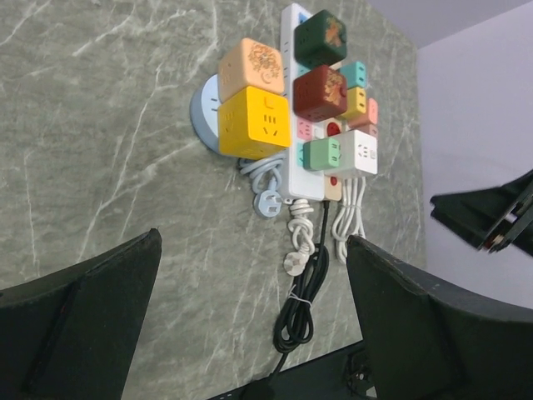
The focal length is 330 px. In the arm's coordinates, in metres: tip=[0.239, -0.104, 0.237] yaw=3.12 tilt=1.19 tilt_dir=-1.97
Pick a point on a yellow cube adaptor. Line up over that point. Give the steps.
Yellow cube adaptor: pixel (254, 128)
Going straight down, the gripper lands at: (101, 245)
Offset right in the picture ≈ 0.108 m
Offset up in the picture ≈ 0.120 m
Picture right, in the arm's axes = (cos(yaw), sin(yaw)) = (cos(3.12), sin(3.12)) = (-1.000, 0.022)
Picture up, in the arm's axes = (-sin(yaw), cos(yaw)) = (-0.022, -1.000)
Move = offset right × picture right + offset up × picture up = 0.108 × (-1.000, 0.022) + 0.120 × (-0.022, -1.000) = (-0.111, -0.118) m
Goal = tip + move = (0.239, -0.104) + (-0.111, -0.118) = (0.128, -0.222) m
Length of the move = √((-0.111)² + (-0.118)²) = 0.162 m
Lined up to begin with (within 0.02 m)? 0.162 ≥ 0.02, so no
